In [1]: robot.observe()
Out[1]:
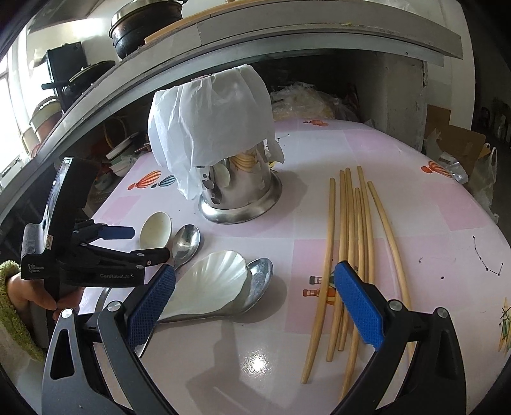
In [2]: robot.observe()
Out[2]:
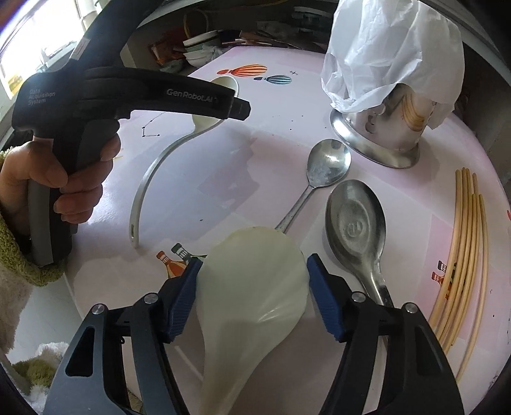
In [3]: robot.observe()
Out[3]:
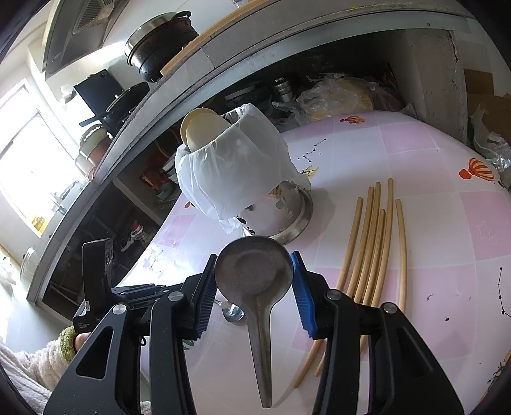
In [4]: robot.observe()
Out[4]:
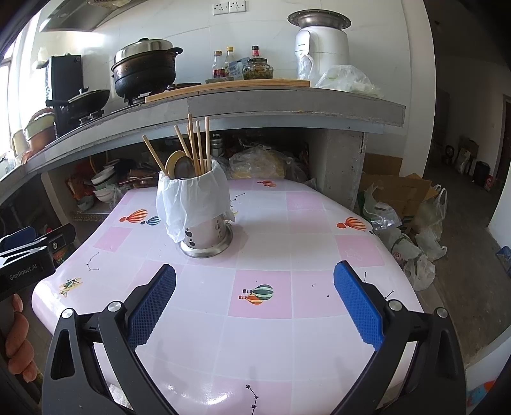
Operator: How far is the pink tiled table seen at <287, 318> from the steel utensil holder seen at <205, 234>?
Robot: Approx. 20.9 centimetres.
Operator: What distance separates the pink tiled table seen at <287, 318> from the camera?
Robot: Approx. 25.9 centimetres.
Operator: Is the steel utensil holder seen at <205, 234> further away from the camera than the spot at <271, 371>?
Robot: Yes.
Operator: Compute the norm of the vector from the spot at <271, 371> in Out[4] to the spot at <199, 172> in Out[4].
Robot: Approx. 35.2 centimetres.
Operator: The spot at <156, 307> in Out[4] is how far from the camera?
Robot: Approx. 8.0 centimetres.
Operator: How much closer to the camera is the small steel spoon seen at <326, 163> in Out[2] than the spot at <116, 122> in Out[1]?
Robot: 77.4 centimetres.
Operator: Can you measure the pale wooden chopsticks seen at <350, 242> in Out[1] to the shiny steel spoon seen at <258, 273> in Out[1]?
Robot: Approx. 9.5 centimetres.
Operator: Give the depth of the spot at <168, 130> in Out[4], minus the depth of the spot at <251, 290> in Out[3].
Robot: 41.2 centimetres.
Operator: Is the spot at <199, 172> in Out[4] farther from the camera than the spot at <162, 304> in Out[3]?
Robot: Yes.
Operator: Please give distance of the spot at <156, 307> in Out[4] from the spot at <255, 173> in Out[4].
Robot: Approx. 61.0 centimetres.
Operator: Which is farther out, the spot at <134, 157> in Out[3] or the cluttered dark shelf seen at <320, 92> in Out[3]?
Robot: The spot at <134, 157> in Out[3].
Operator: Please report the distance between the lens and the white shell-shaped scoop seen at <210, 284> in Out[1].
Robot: Approx. 17.6 centimetres.
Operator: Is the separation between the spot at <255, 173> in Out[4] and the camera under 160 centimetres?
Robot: Yes.
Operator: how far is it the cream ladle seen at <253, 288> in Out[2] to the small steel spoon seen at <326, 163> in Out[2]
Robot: Approx. 11.7 centimetres.
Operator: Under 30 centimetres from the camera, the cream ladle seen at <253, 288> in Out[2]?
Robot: Yes.
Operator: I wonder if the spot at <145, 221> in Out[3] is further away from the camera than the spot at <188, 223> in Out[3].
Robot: Yes.
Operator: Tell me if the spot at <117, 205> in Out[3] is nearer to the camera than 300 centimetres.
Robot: Yes.
